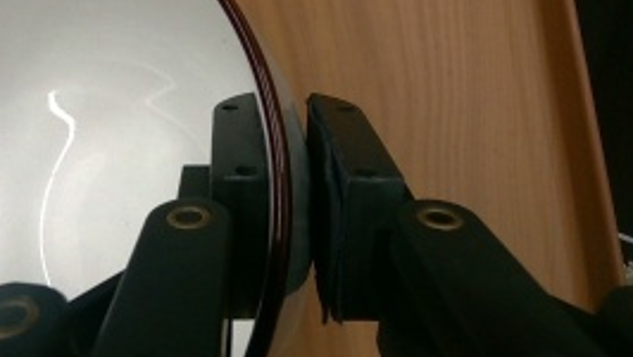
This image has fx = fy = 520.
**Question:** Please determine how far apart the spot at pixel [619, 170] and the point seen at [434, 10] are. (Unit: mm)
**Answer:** 86 mm

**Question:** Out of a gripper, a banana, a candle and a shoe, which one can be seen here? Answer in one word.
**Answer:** Gripper

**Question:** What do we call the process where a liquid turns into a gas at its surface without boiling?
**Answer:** Evaporation

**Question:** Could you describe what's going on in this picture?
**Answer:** A black two-fingered gripper is positioned around the rim of a shiny, pale round dish with a dark reddish-brown edge. The dish rests on a surface with a light brown wood grain. The area beyond the surface on the right is dark.

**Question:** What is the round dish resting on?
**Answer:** A wood-grain surface

